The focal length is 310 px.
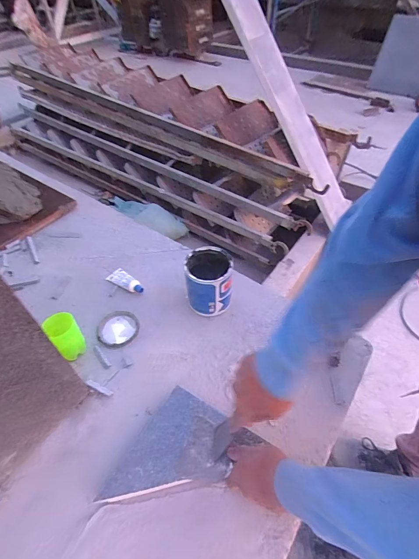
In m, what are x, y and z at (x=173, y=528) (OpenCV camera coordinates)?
(-0.053, 0.369, 0.459)

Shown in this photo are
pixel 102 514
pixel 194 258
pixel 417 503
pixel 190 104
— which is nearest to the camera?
pixel 417 503

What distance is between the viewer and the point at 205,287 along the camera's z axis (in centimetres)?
62.5

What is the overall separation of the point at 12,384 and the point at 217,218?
1.472m

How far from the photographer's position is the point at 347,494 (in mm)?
306

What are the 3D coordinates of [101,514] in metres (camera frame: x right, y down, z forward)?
(-0.164, 0.355, 0.469)

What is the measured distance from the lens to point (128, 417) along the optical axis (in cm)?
56.0

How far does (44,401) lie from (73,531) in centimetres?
19.1

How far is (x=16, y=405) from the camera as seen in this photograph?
445 mm

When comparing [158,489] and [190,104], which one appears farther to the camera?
[190,104]

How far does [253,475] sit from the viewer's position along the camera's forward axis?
0.429 metres

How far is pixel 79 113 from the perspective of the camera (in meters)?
2.338

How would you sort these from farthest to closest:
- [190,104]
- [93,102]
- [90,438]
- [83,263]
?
1. [93,102]
2. [190,104]
3. [83,263]
4. [90,438]

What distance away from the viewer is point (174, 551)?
0.442 meters

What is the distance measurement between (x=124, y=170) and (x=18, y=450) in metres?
2.029

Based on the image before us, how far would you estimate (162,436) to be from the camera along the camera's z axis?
52.1 centimetres

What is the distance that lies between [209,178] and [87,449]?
1.613 m

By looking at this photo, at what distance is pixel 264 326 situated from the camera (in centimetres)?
68.6

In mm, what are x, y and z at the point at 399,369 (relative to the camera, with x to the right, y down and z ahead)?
(754, 357, 1226)

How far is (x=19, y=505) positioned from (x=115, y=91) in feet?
7.451

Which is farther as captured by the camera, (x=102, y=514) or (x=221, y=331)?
(x=221, y=331)

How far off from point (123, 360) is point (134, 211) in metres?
1.567

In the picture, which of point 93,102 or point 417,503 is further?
point 93,102
